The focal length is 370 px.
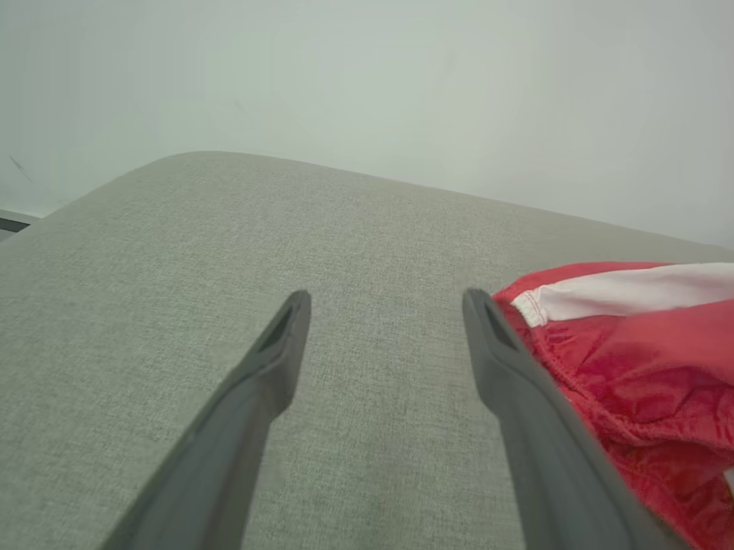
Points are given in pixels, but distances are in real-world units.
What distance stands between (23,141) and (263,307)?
0.770m

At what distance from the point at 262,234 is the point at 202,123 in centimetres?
43.6

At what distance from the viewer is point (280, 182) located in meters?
0.402

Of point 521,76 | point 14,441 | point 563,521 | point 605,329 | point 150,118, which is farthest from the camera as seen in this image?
point 150,118

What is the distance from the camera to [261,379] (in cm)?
7.8

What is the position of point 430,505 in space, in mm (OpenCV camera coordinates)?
(29, 103, 159)

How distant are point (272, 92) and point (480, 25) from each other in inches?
12.60

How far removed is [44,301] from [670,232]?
2.740ft

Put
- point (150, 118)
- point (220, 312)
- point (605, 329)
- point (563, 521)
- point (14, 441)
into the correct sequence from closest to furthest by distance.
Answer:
point (563, 521) < point (14, 441) < point (605, 329) < point (220, 312) < point (150, 118)

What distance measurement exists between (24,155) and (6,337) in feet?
2.335

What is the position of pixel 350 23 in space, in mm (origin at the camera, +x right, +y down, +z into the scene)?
(-23, -357, 533)

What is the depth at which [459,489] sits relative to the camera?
165 millimetres

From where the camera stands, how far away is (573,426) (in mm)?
64

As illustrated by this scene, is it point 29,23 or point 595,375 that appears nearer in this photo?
point 595,375

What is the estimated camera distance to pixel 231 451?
0.063 metres

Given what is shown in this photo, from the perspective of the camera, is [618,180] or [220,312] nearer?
[220,312]

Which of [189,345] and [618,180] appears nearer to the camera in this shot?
[189,345]

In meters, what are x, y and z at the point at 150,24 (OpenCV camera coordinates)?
(-0.323, -0.374, 0.562)

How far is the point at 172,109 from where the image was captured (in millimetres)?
623

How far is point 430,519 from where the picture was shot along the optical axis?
15.5cm

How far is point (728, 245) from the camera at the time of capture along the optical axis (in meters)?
0.613

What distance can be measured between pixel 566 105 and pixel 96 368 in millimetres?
643

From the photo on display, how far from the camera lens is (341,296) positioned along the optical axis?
25.0cm
